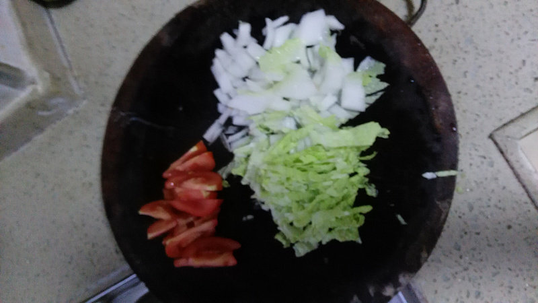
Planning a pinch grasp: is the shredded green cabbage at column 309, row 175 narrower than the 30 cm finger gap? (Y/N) Y
